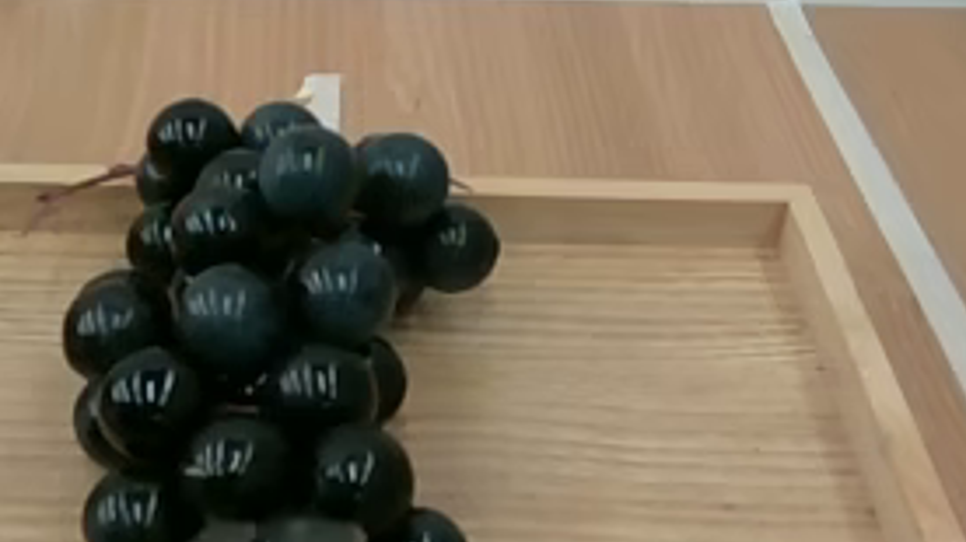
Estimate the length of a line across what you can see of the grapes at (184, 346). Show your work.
Physical size ≈ 6.7 cm
Opposite edges: (66, 336), (404, 366)
Size in the image = √((404 - 66)² + (366 - 336)²) = 339 px
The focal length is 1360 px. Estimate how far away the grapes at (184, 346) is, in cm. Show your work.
Depth = focal length · physical size / size in the image = 1360 · 6.7 / 339 = 26.9 cm
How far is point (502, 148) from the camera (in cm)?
40.9
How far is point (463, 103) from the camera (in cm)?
42.9
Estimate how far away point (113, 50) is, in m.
0.448
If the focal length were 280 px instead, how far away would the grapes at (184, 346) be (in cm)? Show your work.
Depth = focal length · physical size / size in the image = 280 · 6.7 / 339 = 5.5 cm
